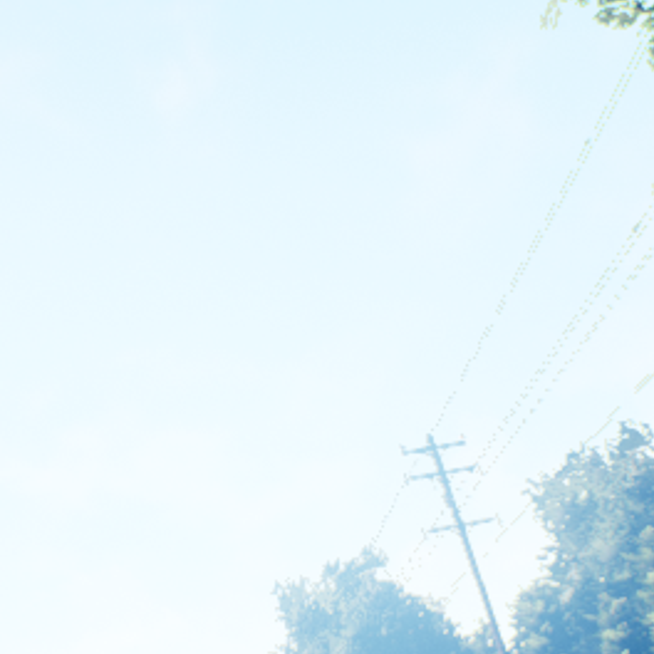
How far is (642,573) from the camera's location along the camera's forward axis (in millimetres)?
59494

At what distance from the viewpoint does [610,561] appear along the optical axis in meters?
63.9

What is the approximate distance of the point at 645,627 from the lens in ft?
208

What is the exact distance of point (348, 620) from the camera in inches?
2535

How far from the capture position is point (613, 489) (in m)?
68.2

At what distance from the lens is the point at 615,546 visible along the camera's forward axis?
67.7 metres

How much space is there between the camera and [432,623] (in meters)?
74.1

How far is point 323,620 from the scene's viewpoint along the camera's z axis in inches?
2882

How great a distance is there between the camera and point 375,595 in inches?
2849
